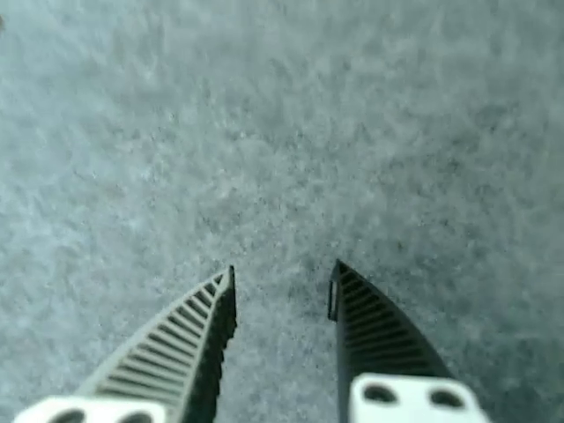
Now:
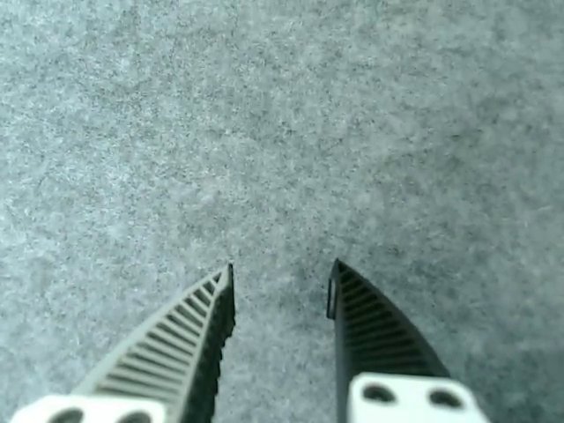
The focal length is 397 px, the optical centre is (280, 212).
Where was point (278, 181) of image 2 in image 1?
[289, 181]
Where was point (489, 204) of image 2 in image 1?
[487, 204]
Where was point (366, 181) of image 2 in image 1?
[371, 182]
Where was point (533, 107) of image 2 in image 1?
[529, 116]
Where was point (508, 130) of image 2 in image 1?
[505, 137]
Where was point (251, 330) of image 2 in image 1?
[262, 316]
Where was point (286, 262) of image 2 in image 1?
[296, 254]
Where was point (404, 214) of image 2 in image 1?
[406, 212]
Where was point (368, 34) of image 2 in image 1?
[375, 50]
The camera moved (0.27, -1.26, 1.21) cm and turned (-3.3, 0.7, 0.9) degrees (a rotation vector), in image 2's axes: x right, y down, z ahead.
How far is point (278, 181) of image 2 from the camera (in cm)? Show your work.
Same point in image 1: (289, 181)
Lens distortion: small
Corrected for the turn = (289, 181) rotated by (3.3, -0.7, -0.9) degrees = (284, 158)
Shift in y = 158 - 181 = -23 px
Pixels from centre = 158 - 212 = -54 px
Depth = (focal length * move down - pixels from centre * move ahead) / shift = (397 * (-1.26) - (-54) * 1.21) / (-23) = (-500.22 - (-65.34)) / (-23) = -434.88 / (-23) = 18.9 cm
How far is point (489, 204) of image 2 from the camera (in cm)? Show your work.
Same point in image 1: (487, 204)
Lens distortion: small
Corrected for the turn = (487, 204) rotated by (3.3, -0.7, -0.9) degrees = (481, 178)
Shift in y = 178 - 204 = -26 px
Pixels from centre = 178 - 212 = -34 px
Depth = (focal length * move down - pixels from centre * move ahead) / shift = (397 * (-1.26) - (-34) * 1.21) / (-26) = (-500.22 - (-41.14)) / (-26) = -459.08 / (-26) = 17.7 cm
